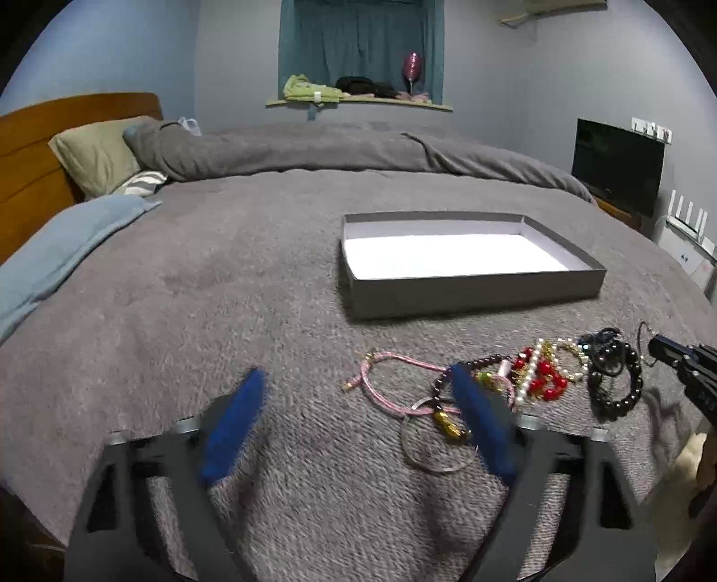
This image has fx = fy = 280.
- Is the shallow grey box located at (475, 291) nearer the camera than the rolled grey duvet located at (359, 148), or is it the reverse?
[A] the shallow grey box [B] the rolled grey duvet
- A
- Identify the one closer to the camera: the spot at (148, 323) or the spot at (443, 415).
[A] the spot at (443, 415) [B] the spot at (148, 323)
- A
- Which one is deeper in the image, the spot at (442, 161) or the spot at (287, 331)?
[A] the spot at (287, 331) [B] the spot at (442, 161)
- B
